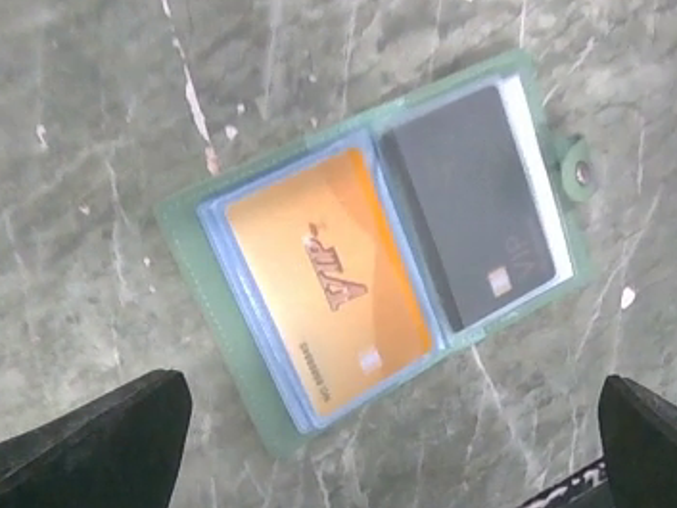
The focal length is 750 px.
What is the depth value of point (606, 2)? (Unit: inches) Approx. 12.8in.
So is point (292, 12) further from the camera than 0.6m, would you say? No.
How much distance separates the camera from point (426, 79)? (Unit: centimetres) Approx. 29.4cm.
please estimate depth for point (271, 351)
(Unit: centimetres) Approx. 27.2cm.
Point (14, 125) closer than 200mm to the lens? No.
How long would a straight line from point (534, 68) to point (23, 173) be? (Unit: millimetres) Approx. 199mm.
